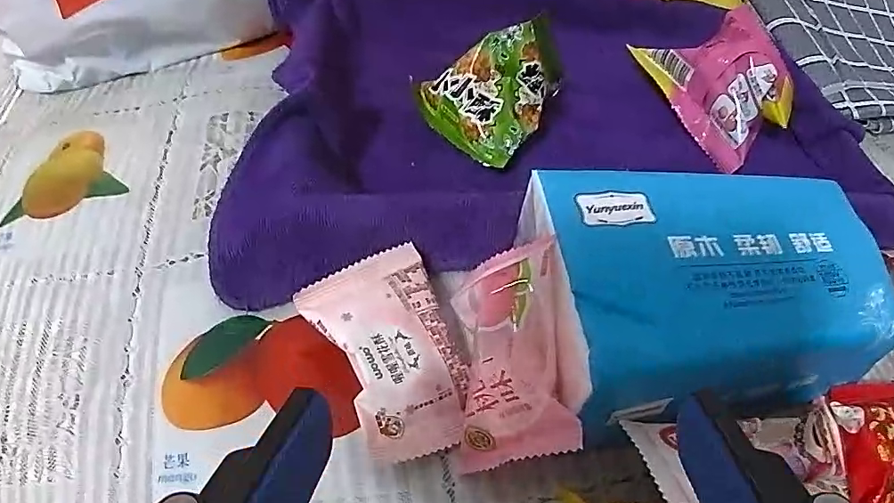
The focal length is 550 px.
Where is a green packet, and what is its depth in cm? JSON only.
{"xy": [492, 93], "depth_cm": 25.7}
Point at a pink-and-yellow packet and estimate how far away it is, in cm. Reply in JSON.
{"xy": [728, 85], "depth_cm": 28.4}
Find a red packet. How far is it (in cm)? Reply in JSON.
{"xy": [884, 454], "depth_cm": 17.5}
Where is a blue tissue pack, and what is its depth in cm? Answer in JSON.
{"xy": [702, 294], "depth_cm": 16.8}
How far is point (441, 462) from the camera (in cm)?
18.0
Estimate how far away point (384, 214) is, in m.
0.202
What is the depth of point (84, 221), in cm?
21.4
